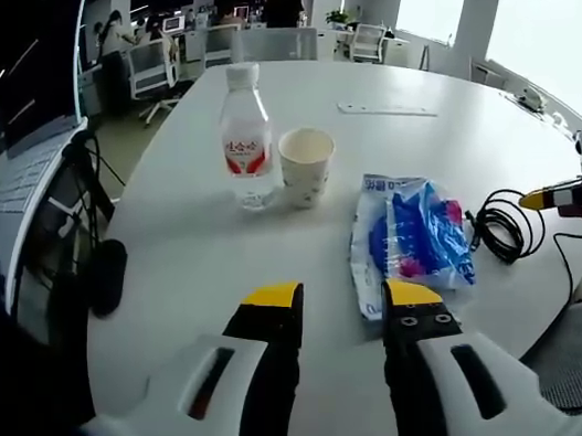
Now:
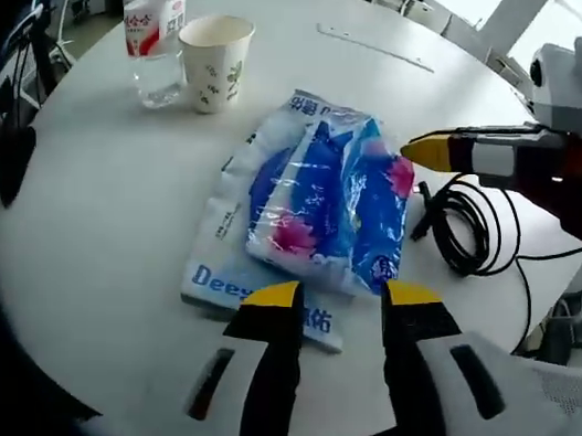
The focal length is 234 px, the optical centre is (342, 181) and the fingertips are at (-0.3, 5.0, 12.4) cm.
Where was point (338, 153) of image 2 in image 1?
[415, 211]
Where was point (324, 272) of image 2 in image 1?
[438, 279]
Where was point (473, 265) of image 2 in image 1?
[516, 252]
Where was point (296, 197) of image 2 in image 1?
[403, 245]
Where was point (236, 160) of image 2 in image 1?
[355, 236]
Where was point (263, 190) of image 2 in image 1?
[381, 248]
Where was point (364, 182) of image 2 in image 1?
[438, 223]
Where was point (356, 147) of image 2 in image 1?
[424, 203]
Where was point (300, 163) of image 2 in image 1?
[395, 225]
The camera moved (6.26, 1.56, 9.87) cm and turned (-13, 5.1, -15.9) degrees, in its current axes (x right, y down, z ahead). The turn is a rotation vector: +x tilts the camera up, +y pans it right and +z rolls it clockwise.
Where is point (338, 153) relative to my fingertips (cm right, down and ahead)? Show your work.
Same point in image 1: (415, 211)
Lens distortion: small
Corrected for the turn = (415, 211) rotated by (13, -5.1, 15.9) degrees = (389, 174)
Disparity in x = 389 - 338 = 51 px
Pixels from centre = 389 - 342 = 47 px
Depth = (focal length × move right - pixels from centre × move ahead) / disparity = (234 × 6.26 - 47 × 9.87) / 51 = (1464.84 - 463.89) / 51 = 1000.95 / 51 = 19.6 cm
Right of the camera = (x - centre x) × depth / focal length = (338 - 342) × 19.6 / 234 = -0.3 cm
Down from the camera = (y - centre y) × depth / focal length = (153 - 181) × 19.6 / 234 = -2.3 cm
From the fingertips = (right, down, depth) - fingertips = (-0.3, -2.3, 19.6) - (-0.3, 5.0, 12.4) = (0.0, -7.3, 7.2) cm
Is that point where the fingertips would close? no
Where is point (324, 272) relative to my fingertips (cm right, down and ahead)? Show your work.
Same point in image 1: (438, 279)
Lens distortion: too large to triangulate
Estimated depth ≈ 12.7 cm
Right of the camera ≈ -1.1 cm
Down from the camera ≈ 5.3 cm
From the fingertips = (right, down, depth) - fingertips = (-1.1, 5.3, 12.7) - (-0.3, 5.0, 12.4) = (-0.8, 0.3, 0.3) cm
Is that point where the fingertips would close? yes
